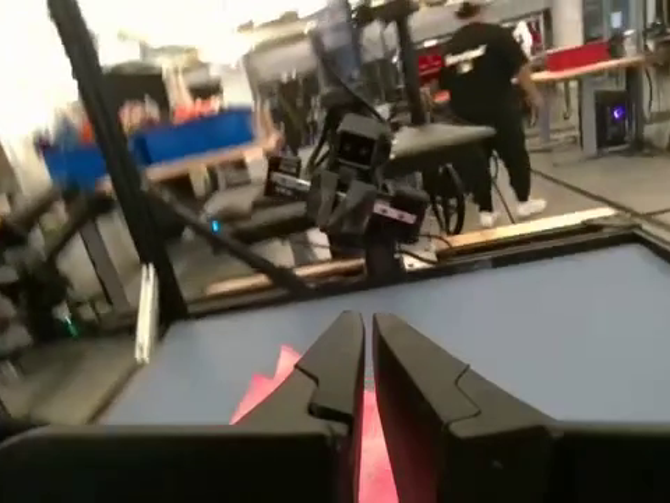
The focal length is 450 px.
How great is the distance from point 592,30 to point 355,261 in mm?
3844

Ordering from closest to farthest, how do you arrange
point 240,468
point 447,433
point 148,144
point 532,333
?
point 240,468 → point 447,433 → point 532,333 → point 148,144

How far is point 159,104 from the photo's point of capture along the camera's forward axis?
1982 millimetres

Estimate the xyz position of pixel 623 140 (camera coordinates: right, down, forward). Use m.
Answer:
(2.374, -0.915, 3.821)

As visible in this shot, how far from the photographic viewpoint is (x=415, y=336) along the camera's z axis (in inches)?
3.55

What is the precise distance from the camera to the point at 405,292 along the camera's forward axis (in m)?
0.76

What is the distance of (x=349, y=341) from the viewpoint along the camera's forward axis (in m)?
0.09

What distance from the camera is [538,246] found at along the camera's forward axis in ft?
2.61

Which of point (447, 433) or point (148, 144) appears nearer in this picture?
point (447, 433)

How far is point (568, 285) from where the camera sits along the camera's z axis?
26.35 inches

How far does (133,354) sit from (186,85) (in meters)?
1.64

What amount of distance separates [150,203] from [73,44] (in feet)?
0.85

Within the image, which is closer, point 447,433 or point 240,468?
point 240,468

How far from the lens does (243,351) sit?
2.163ft

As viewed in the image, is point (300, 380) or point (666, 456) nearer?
point (666, 456)

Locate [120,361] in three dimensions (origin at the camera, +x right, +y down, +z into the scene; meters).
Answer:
(-0.346, 0.177, 0.715)

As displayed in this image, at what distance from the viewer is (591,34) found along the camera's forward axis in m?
3.60

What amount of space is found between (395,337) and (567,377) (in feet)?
1.48

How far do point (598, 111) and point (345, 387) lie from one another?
4501 mm

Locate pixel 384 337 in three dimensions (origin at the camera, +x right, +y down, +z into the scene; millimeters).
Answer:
(10, 17, 92)

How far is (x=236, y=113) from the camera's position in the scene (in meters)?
1.83

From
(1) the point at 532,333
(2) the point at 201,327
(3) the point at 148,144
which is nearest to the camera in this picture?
(1) the point at 532,333

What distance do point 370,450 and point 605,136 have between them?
13.975ft
